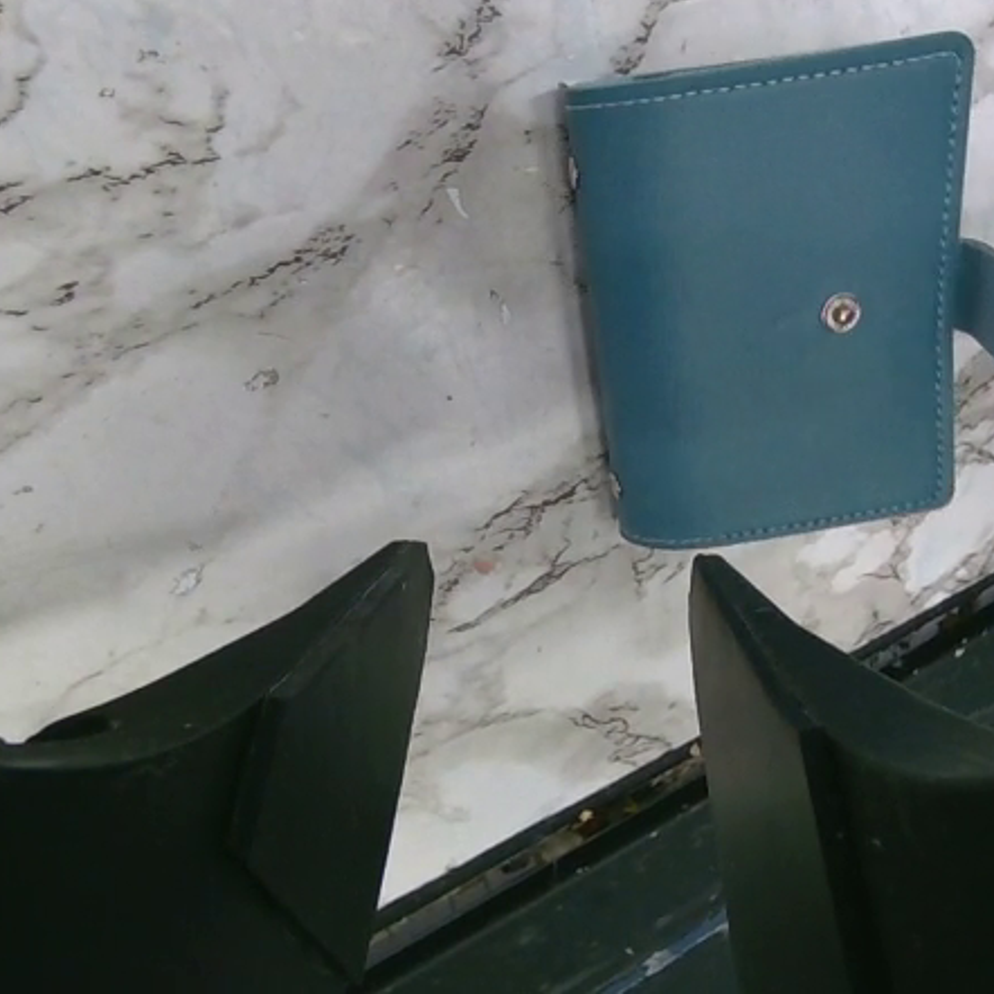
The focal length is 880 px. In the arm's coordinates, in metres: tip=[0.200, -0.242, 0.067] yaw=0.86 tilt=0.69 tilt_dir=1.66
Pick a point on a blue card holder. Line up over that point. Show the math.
Blue card holder: pixel (774, 257)
Going straight down, the gripper lands at: (434, 467)
Offset right in the image ≈ 0.064 m
Offset up in the image ≈ 0.044 m
Image right, in the arm's axes = (cos(yaw), sin(yaw)) = (cos(0.86), sin(0.86)) = (0.652, 0.758)
Image up, in the arm's axes = (-sin(yaw), cos(yaw)) = (-0.758, 0.652)
Move = offset right * image right + offset up * image up = 0.064 * (0.652, 0.758) + 0.044 * (-0.758, 0.652) = (0.008, 0.077) m
Target = tip + move = (0.200, -0.242) + (0.008, 0.077) = (0.208, -0.165) m
Distance to move = sqrt(0.008^2 + 0.077^2) = 0.077 m
Lined up to begin with (within 0.02 m)? 0.077 >= 0.02, so no
